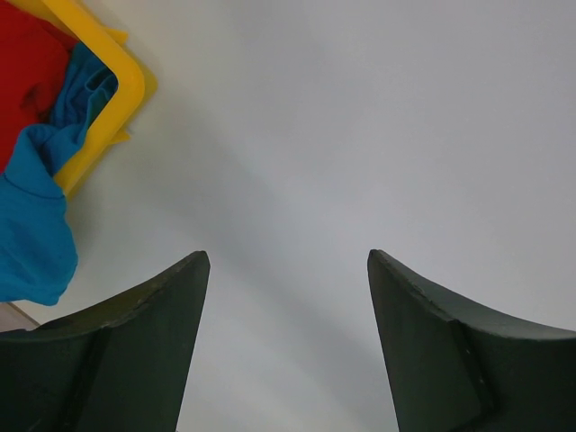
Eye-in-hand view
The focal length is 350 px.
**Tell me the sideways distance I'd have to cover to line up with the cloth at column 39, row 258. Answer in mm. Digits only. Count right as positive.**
-182

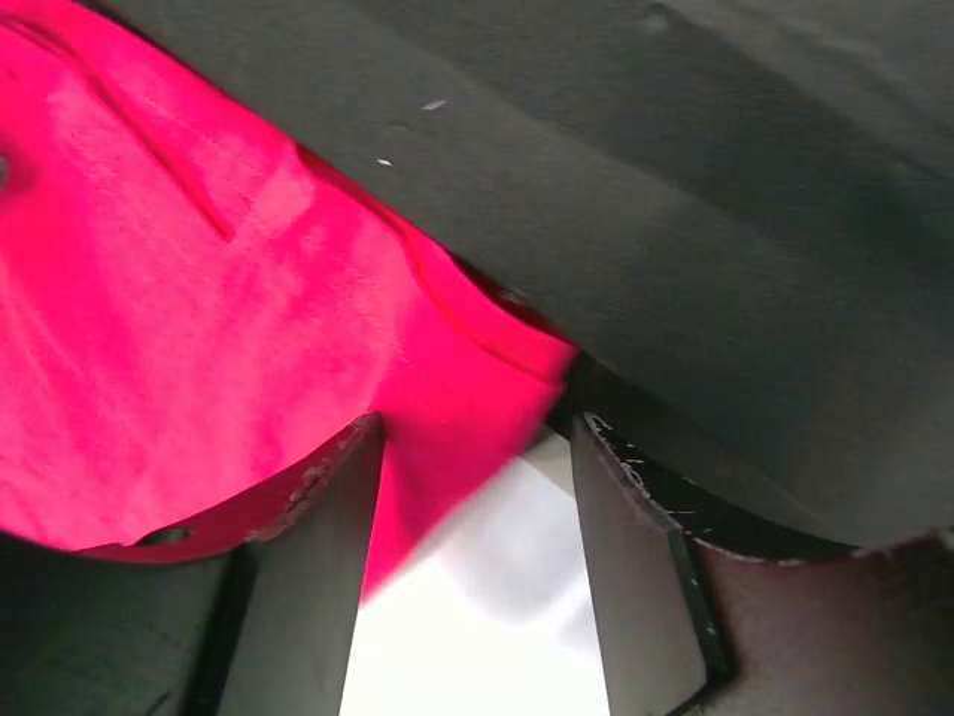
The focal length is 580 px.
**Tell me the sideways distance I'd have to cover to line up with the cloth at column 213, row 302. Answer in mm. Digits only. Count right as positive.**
-72

